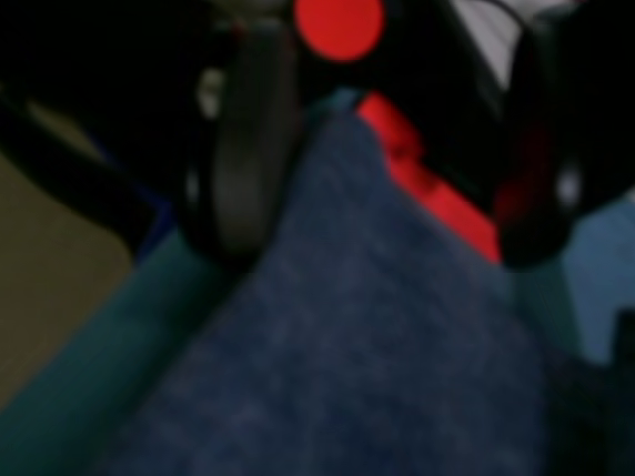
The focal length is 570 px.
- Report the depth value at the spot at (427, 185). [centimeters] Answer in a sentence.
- The spot at (427, 185) lies at roughly 16.0 centimeters from the camera.
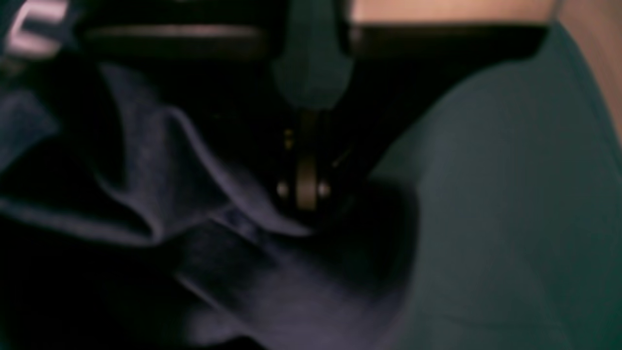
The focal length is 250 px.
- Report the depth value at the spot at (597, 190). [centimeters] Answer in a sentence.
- The spot at (597, 190) lies at roughly 23.0 centimeters from the camera.
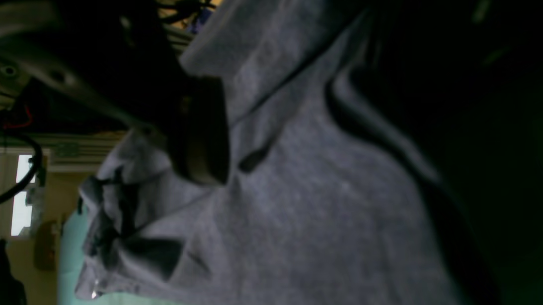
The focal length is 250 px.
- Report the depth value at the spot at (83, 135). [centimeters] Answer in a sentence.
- The spot at (83, 135) lies at roughly 101.9 centimeters from the camera.
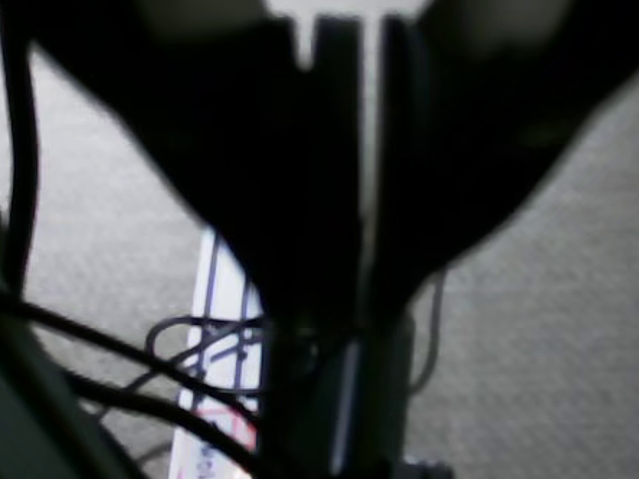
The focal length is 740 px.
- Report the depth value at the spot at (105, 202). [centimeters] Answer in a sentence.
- The spot at (105, 202) lies at roughly 76.9 centimeters from the camera.
